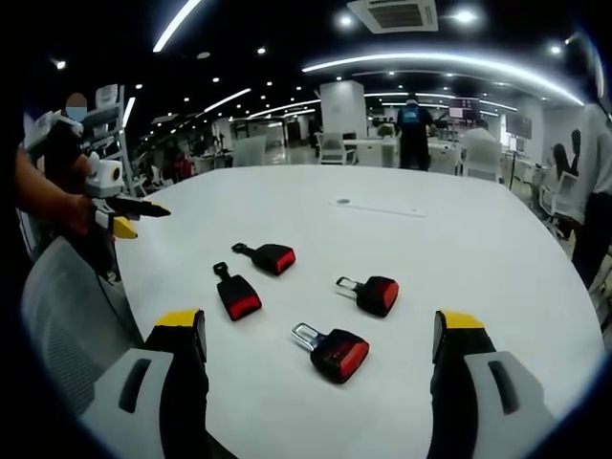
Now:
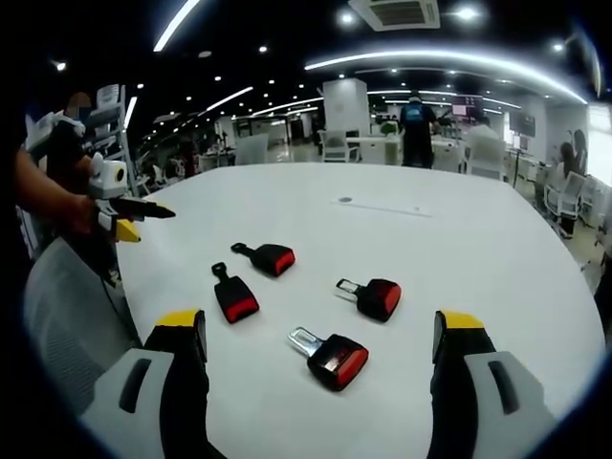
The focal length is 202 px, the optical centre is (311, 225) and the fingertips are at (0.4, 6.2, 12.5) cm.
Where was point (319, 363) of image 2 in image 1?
[321, 356]
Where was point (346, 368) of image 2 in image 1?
[348, 361]
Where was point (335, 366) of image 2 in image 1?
[337, 359]
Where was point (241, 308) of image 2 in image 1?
[244, 306]
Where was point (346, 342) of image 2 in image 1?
[347, 336]
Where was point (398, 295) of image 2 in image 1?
[395, 292]
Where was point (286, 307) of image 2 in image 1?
[288, 304]
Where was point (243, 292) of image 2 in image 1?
[245, 290]
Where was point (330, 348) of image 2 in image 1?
[332, 342]
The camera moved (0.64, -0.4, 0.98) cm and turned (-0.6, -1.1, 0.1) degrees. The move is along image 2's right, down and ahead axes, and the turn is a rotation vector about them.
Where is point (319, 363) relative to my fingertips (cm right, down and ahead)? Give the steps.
Same point in image 1: (321, 356)
Lens distortion: too large to triangulate
Depth: about 16.0 cm
Right of the camera: about 0.7 cm
Down from the camera: about 13.2 cm
Offset = (right, down, depth) - fingertips = (0.7, 13.2, 16.0) - (0.4, 6.2, 12.5) = (0.3, 7.0, 3.5) cm
Is that point where the fingertips would close? no
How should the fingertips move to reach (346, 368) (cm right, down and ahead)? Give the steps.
Same point in image 1: (348, 361)
Lens distortion: too large to triangulate
Depth: about 15.1 cm
Right of the camera: about 3.2 cm
Down from the camera: about 13.3 cm
Offset = (right, down, depth) - fingertips = (3.2, 13.3, 15.1) - (0.4, 6.2, 12.5) = (2.8, 7.1, 2.6) cm
Is that point where the fingertips would close? no
